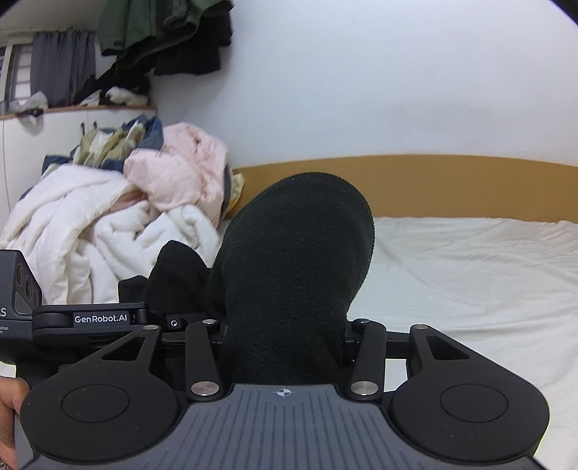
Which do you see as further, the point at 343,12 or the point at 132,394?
the point at 343,12

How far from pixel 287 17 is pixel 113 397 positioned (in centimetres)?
112.9

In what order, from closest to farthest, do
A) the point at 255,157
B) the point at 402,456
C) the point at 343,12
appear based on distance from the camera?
the point at 402,456, the point at 343,12, the point at 255,157

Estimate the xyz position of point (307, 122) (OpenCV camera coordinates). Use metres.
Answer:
(0.052, -0.421, 0.873)

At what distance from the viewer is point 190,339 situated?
0.264 feet

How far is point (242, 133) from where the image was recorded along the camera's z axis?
3.247 ft

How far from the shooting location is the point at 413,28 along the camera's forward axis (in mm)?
603

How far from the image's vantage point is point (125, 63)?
805 mm

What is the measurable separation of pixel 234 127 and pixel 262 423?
109.6 centimetres

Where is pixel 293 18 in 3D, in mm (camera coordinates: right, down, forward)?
(2, -830, 747)

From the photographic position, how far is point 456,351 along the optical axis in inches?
2.76

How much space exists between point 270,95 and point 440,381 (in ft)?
3.378

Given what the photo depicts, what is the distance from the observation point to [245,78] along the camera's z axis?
908 mm

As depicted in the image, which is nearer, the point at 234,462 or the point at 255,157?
the point at 234,462

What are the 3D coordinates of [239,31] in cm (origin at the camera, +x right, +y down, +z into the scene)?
(-21.6, -86.3, 84.1)

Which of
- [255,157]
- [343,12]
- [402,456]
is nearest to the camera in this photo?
[402,456]

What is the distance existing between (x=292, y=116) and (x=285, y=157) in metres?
0.151

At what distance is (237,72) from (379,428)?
1.154m

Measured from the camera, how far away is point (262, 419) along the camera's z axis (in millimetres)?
47

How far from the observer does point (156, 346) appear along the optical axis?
0.252ft

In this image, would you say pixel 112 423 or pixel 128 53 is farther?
pixel 128 53

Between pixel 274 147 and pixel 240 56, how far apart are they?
42.3cm

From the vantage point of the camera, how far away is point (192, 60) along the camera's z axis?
2.825 feet
